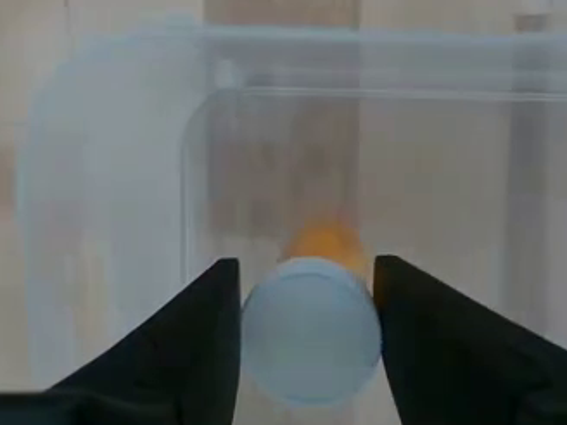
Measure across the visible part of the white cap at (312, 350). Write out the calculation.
Physical span: about 2.5 cm
Edge pixels: (312, 260), (312, 406)
Apparent span = 406 - 260 = 146 px
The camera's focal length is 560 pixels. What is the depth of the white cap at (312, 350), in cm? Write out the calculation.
Distance = focal length * physical span / apparent span = 560 * 2.5 / 146 = 9.6 cm
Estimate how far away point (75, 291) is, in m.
0.18
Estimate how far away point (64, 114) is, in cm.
17.5
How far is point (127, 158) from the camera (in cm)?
17.5
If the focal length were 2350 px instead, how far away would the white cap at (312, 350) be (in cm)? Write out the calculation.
Distance = focal length * physical span / apparent span = 2350 * 2.5 / 146 = 40.2 cm
